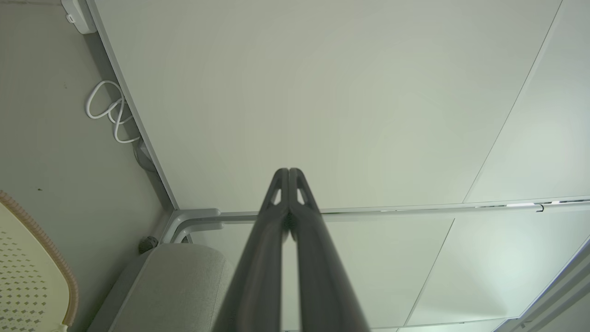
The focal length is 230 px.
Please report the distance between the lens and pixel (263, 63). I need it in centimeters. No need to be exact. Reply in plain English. The camera is 61 cm from pixel (263, 63).
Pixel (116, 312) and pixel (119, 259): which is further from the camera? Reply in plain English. That would be pixel (119, 259).
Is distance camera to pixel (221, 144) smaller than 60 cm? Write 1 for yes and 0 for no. 0
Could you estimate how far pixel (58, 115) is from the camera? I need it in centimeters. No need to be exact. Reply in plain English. I'd estimate 51 cm.
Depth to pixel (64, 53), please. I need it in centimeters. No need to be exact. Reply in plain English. The camera is 52 cm from pixel (64, 53).
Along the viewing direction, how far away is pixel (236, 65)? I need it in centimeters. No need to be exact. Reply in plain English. The depth is 62 cm.
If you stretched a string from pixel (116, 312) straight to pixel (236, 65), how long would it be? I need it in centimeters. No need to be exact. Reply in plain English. 69 cm
